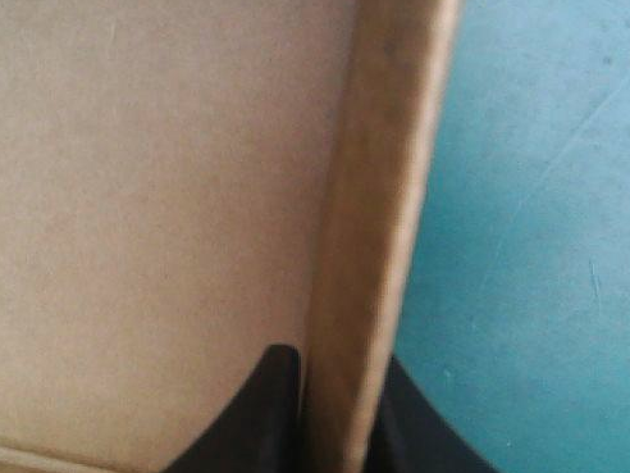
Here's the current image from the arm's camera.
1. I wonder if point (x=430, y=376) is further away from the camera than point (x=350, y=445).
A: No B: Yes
B
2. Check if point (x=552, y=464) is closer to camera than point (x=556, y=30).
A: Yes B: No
B
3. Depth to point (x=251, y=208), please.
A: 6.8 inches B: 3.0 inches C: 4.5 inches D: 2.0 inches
A
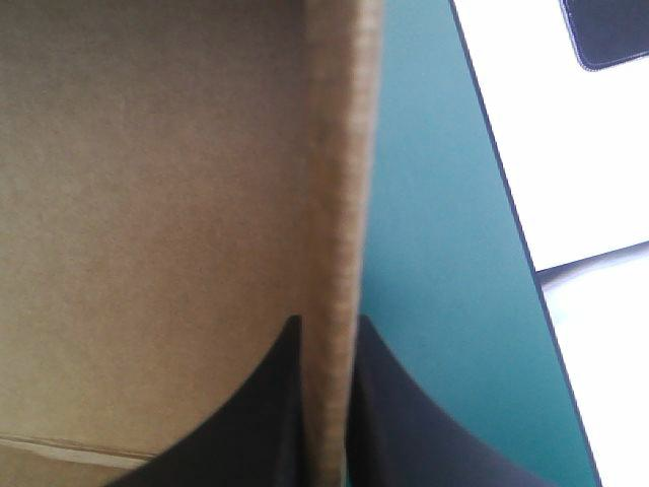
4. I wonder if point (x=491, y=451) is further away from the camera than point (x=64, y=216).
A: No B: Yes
A
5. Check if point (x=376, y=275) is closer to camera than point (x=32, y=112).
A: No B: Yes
A
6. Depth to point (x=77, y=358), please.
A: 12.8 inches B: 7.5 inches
B
